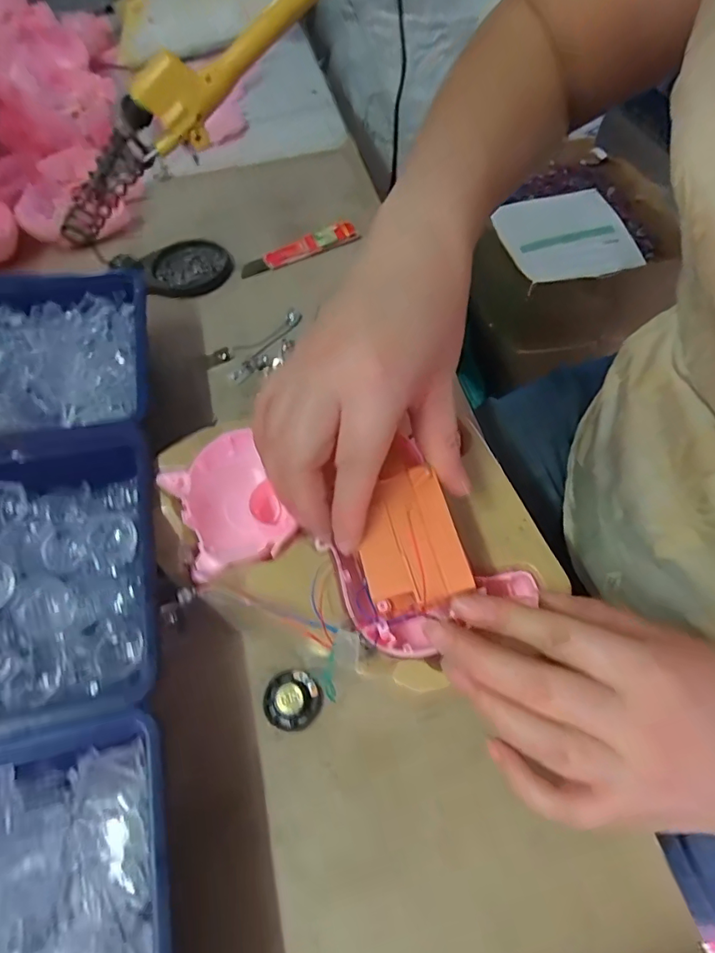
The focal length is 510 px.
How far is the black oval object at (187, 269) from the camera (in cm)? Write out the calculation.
Opposite edges: (145, 279), (233, 260)
Physical size ≈ 7.8 cm
Size in pixels = √((233 - 145)² + (279 - 260)²) = 90 px
Depth = focal length × physical size / size in pixels = 510 × 7.8 / 90 = 44.2 cm
